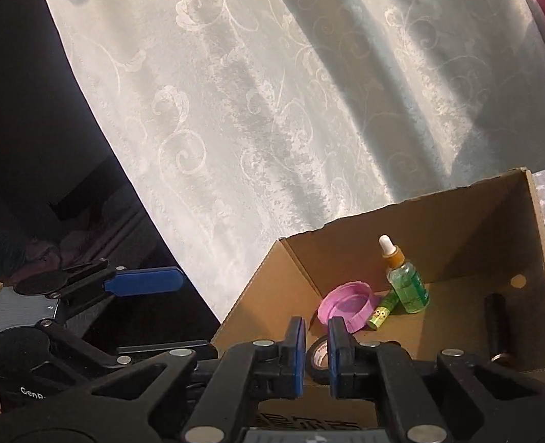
The distance from the camera to the green dropper bottle at pixel 406,285 is 36.2 cm.
Comparing how far the small green tube at pixel 382,312 and point 40,111 are from the camera, the nearer is the small green tube at pixel 382,312.
The distance from the camera to the black tape roll at pixel 317,359 is 13.2 cm.
The camera depth at point 88,292 is 24.3 cm.
Point 46,68 and point 450,106 differ in depth, and the closer of them is point 450,106.
Point 327,194 has a depth from the camera of 76.8 cm.
From the lens, point 523,139 is about 90.6 cm away.
